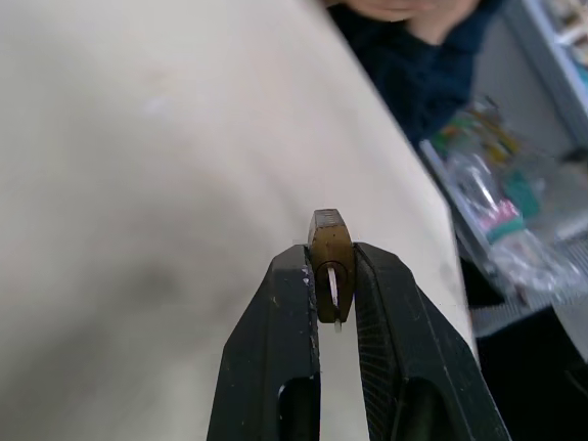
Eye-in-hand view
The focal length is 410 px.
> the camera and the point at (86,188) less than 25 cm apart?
Yes
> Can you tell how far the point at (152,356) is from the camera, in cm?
Depth: 9.2 cm.
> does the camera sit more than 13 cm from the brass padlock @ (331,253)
No
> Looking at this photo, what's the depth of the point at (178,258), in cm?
Close to 11.4 cm.
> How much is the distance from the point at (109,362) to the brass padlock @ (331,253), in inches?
Somewhere around 2.1 in.
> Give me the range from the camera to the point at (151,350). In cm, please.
9.3 cm from the camera.
